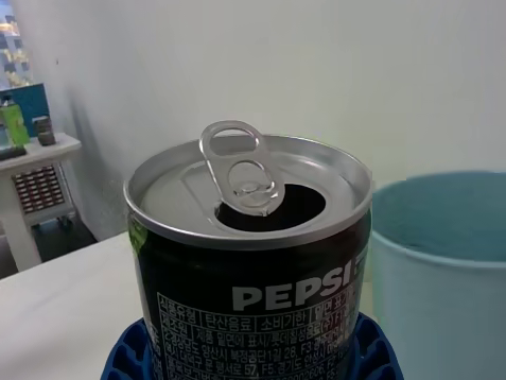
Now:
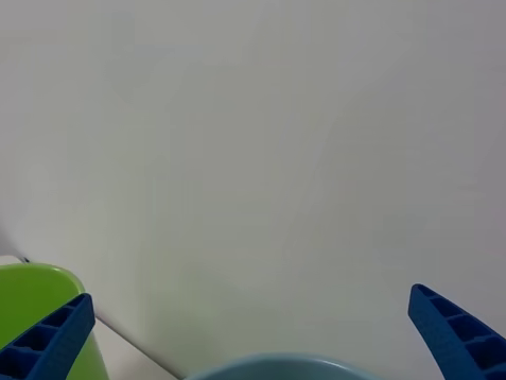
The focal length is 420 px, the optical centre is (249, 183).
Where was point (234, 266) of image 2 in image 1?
[419, 156]
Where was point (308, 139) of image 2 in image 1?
[486, 44]
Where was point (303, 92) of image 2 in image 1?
[485, 13]
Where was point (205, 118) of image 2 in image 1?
[407, 47]
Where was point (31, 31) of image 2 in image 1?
[271, 14]
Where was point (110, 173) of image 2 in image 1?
[320, 108]
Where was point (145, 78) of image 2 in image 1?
[363, 28]
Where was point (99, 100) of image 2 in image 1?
[320, 53]
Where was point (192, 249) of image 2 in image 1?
[383, 153]
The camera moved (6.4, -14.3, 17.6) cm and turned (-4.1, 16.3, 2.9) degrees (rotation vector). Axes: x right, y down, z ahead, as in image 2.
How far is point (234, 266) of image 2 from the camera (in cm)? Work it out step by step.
Match in image 1: (419, 156)
Lens distortion: small
Corrected for the turn = (419, 156) rotated by (4.1, -16.3, -2.9) degrees = (290, 123)
Disparity in y = 123 - 266 = -143 px
Pixels from centre = 123 - 183 = -60 px
Depth = (focal length * move down - pixels from centre * move ahead) / disparity = (420 * (-14.3) - (-60) * 17.6) / (-143) = (-6006 - (-1056)) / (-143) = -4950 / (-143) = 34.6 cm
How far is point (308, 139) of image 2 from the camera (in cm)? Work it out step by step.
Match in image 1: (486, 44)
Lens distortion: small
Corrected for the turn = (486, 44) rotated by (4.1, -16.3, -2.9) degrees = (344, 18)
Disparity in y = 18 - 139 = -121 px
Pixels from centre = 18 - 183 = -165 px
Depth = (focal length * move down - pixels from centre * move ahead) / disparity = (420 * (-14.3) - (-165) * 17.6) / (-121) = (-6006 - (-2904)) / (-121) = -3102 / (-121) = 25.6 cm
